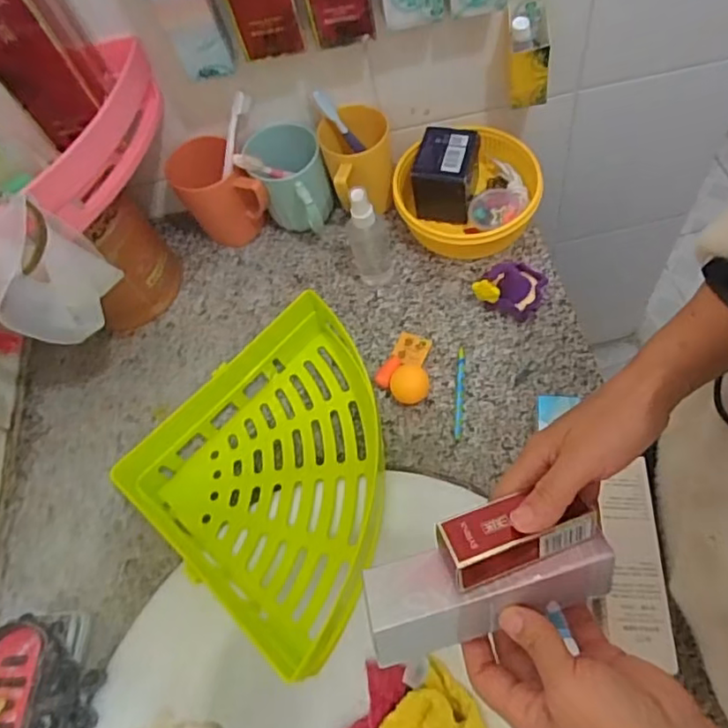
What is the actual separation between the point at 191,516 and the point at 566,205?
67.3 cm

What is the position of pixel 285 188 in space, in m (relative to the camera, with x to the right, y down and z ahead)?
(-0.080, -0.194, 0.639)

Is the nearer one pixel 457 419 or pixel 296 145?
pixel 457 419

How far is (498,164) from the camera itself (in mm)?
688

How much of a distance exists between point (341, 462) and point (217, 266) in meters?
0.29

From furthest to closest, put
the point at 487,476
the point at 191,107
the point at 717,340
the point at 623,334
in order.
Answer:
the point at 623,334
the point at 191,107
the point at 487,476
the point at 717,340

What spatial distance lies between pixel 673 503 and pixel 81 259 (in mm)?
519

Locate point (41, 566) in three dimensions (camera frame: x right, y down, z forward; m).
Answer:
(-0.282, 0.174, 0.613)

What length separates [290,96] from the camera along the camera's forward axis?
2.051 feet

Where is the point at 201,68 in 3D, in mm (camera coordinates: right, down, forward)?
(-144, -274, 539)

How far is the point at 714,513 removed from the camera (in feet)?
1.24

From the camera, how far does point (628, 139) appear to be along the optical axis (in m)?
0.78

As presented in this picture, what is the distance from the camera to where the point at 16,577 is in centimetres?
61.3

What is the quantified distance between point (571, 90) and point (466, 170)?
0.18m

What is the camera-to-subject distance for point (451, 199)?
2.297 ft

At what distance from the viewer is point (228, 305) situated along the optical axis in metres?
0.69

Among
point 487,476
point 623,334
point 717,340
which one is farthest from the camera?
point 623,334

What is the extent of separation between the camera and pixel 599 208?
89.4cm

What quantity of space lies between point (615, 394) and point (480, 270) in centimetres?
34.6

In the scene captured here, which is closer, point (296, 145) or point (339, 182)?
point (339, 182)

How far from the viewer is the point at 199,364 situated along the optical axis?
669 mm

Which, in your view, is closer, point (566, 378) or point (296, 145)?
point (566, 378)

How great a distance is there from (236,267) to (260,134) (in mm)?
155
